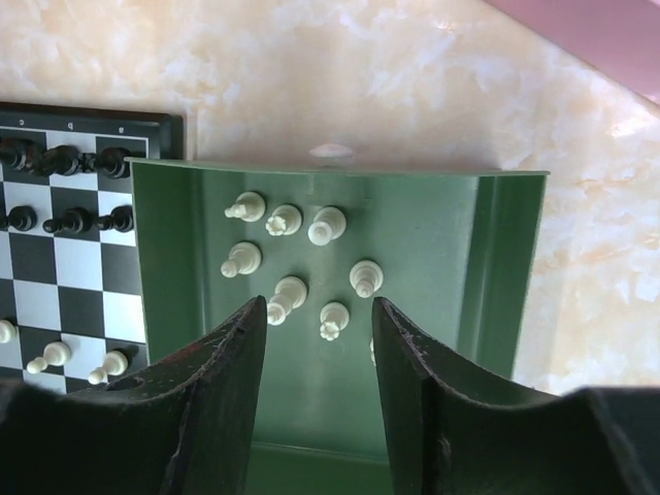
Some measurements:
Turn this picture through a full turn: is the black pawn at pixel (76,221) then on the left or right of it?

Left

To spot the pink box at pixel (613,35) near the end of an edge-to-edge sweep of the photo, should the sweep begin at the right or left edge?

Left

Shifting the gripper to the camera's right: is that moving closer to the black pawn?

No

